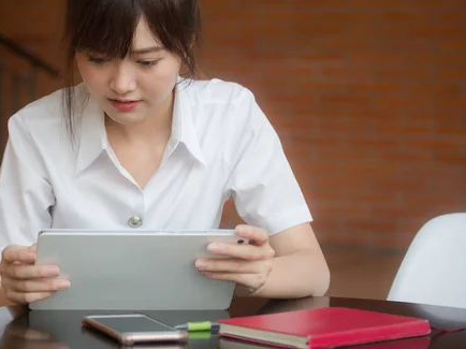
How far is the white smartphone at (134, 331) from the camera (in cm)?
193.1
